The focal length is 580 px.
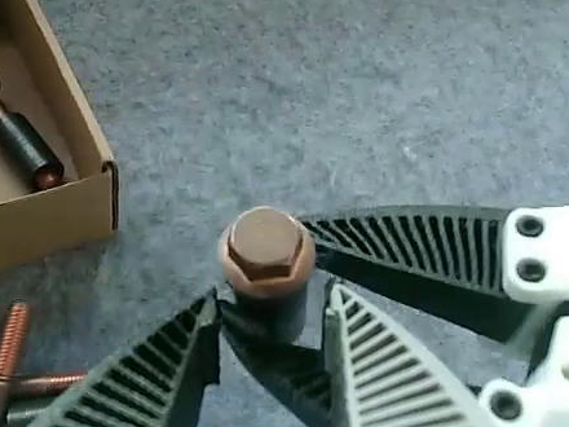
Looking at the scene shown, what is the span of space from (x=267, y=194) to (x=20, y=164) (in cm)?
11.4

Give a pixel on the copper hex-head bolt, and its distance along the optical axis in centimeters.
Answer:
(264, 250), 11.4 centimeters

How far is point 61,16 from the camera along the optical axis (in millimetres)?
325

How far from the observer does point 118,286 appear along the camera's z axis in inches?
9.61

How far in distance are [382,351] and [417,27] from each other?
0.333m

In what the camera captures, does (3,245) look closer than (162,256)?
Yes

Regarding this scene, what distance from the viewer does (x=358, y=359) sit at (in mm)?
102

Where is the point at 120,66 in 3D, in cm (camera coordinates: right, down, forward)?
(-8.9, -8.0, 31.4)

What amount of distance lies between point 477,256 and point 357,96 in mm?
231

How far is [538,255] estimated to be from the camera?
0.119 m

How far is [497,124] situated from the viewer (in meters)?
0.359

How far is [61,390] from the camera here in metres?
0.210

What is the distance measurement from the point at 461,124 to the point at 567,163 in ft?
0.217

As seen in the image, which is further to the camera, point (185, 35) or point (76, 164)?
point (185, 35)

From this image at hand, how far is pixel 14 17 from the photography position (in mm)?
285

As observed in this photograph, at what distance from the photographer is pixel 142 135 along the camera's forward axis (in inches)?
11.50

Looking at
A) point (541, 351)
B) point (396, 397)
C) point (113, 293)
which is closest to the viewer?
point (396, 397)

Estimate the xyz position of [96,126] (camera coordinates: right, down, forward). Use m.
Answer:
(-0.073, -0.034, 0.224)
